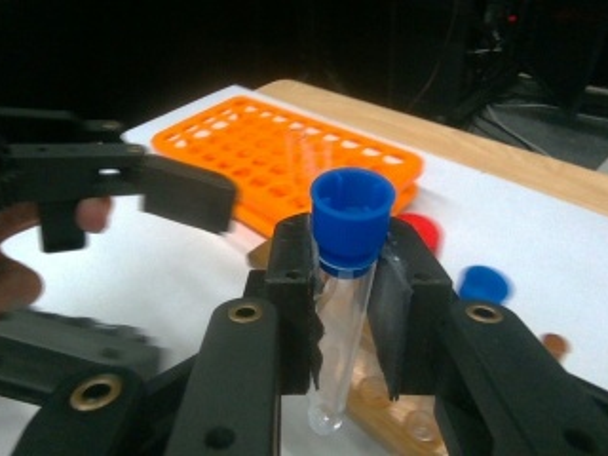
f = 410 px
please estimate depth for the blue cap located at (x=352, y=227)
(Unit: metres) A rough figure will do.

0.07 metres.

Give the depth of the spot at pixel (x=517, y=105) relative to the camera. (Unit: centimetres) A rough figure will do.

184 centimetres.

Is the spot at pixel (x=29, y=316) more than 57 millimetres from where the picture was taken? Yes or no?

Yes.

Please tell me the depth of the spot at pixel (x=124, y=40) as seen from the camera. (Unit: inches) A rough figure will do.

40 inches.

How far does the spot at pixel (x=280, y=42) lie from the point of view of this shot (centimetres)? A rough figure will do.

157 centimetres.

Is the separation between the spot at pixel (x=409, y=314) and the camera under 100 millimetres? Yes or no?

Yes.

